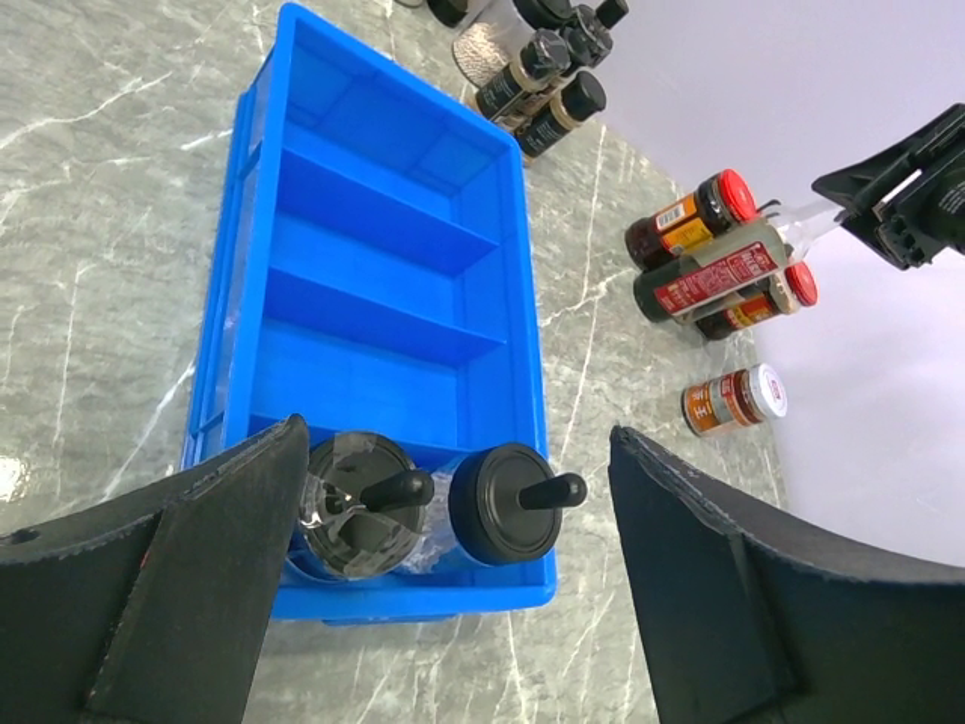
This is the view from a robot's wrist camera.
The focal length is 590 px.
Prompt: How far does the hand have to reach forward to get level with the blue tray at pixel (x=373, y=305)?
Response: About 17.5 centimetres.

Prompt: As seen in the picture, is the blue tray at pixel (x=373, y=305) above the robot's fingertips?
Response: Yes.

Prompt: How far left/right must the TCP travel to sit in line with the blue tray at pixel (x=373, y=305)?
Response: Left 6.1 centimetres.

